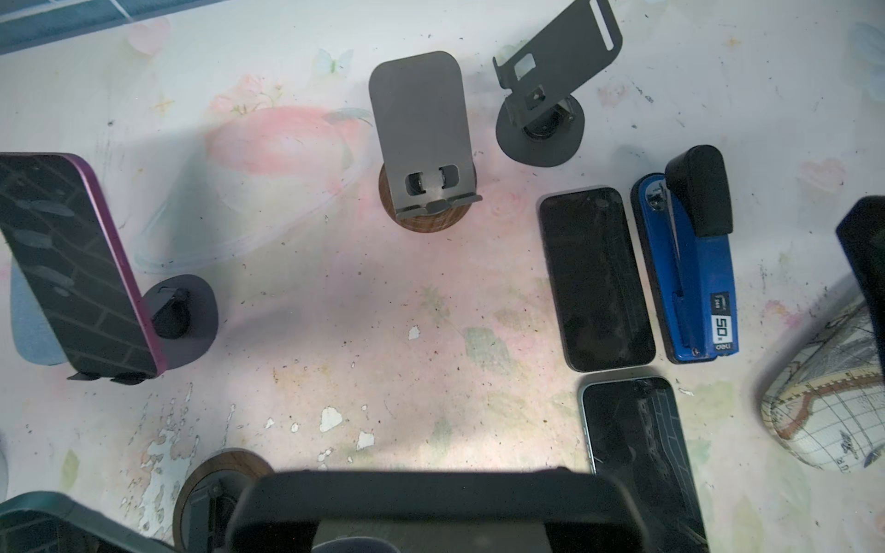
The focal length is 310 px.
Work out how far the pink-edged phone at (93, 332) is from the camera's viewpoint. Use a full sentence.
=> The depth at the pink-edged phone at (93, 332) is 22.0 cm.
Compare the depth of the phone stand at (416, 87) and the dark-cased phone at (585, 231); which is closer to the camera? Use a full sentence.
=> In this photo, of the phone stand at (416, 87) and the dark-cased phone at (585, 231), the one closer to the camera is the phone stand.
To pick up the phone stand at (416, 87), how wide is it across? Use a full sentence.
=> The breadth of the phone stand at (416, 87) is about 6.8 cm.
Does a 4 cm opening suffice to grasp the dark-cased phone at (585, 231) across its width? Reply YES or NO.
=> NO.
